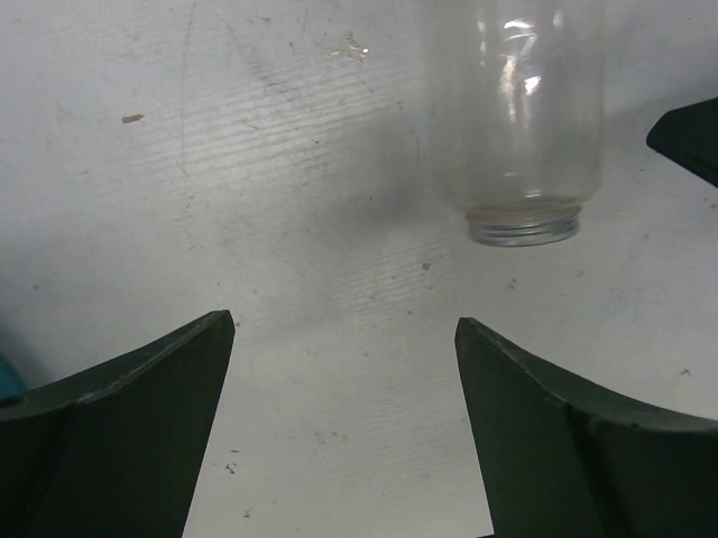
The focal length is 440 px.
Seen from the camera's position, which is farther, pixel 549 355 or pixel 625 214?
pixel 549 355

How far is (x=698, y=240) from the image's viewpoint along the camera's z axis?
0.853 ft

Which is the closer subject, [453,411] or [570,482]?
[570,482]

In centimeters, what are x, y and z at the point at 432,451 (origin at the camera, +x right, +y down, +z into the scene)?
(5.3, 12.4, 30.7)

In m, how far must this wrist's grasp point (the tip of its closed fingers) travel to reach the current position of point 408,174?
0.128

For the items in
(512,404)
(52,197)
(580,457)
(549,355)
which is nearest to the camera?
(580,457)

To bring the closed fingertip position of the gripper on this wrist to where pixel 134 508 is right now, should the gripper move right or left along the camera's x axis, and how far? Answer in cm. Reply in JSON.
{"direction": "left", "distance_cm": 4.0}

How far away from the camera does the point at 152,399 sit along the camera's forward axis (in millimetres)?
95

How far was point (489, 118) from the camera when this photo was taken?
0.239 metres

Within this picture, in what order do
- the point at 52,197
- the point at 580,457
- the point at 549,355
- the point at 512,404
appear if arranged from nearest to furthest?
the point at 580,457 → the point at 512,404 → the point at 52,197 → the point at 549,355

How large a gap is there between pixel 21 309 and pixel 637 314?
15.22 inches

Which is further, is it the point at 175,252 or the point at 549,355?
the point at 549,355

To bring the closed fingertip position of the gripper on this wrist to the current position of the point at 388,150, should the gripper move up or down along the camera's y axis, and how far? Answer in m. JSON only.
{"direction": "up", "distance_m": 0.085}

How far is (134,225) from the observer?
257mm

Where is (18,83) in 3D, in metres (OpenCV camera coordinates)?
(-0.180, -0.102, 0.233)

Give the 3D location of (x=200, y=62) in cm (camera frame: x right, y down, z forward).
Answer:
(-8.2, -11.1, 23.0)

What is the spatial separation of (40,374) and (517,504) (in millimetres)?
312

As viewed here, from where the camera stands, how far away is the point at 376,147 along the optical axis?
24.4 centimetres

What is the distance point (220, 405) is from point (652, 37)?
33.0cm

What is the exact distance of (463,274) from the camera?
0.266 m

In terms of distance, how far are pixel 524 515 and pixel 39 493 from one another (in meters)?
0.085

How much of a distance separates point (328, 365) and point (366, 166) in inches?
5.04

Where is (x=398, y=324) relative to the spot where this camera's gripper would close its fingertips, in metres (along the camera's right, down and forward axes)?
(0.031, 0.014, 0.127)

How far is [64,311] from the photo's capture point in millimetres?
273

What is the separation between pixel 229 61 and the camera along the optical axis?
0.754 ft

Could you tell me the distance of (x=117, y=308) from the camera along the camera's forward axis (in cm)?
27.3

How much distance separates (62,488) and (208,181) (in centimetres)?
20.4
